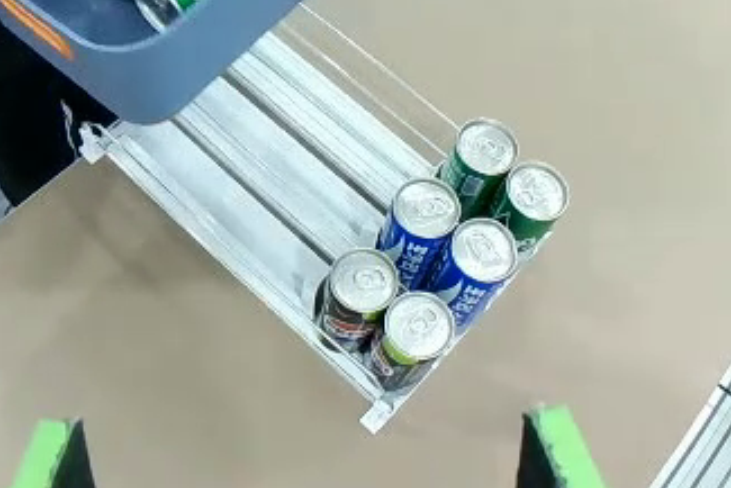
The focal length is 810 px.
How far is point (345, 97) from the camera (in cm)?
80.7
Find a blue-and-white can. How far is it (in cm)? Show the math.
Pixel: (480, 259)
Opposite edges: (445, 299), (503, 228)
Span in pixels = sqrt((503 - 445)^2 + (299 - 228)^2) = 92 px
True span ≈ 7.1 cm
Depth = focal length * true span / span in pixels = 810 * 7.1 / 92 = 62.5 cm
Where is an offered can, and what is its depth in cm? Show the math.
Pixel: (421, 221)
Opposite edges: (389, 216), (444, 247)
Span in pixels = sqrt((444 - 389)^2 + (247 - 216)^2) = 63 px
True span ≈ 4.7 cm
Depth = focal length * true span / span in pixels = 810 * 4.7 / 63 = 60.4 cm
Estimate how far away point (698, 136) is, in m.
0.83
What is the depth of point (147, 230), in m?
0.73
